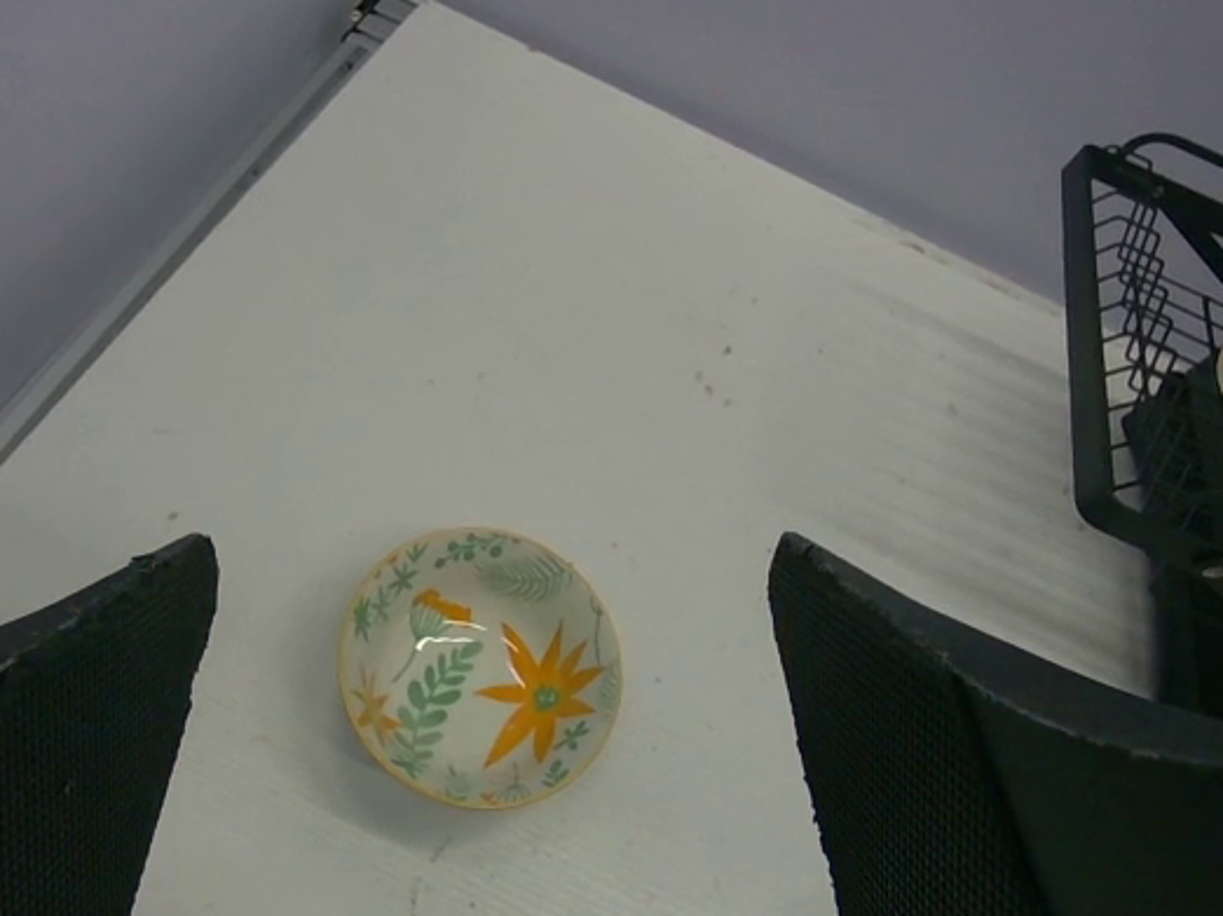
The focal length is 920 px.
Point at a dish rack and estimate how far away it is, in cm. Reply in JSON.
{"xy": [1203, 493], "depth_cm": 53.2}
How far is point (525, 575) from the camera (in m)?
0.42
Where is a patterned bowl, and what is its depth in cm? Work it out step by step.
Position in the image: (479, 645)
Edge pixels: (340, 668), (619, 668)
Size in the image = 619 − 340 = 279 px
Actual size ≈ 11.8 cm
Depth = focal length × actual size ÷ size in the image = 920 × 11.8 ÷ 279 = 38.9 cm
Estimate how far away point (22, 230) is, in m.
0.44
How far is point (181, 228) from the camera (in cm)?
54.4
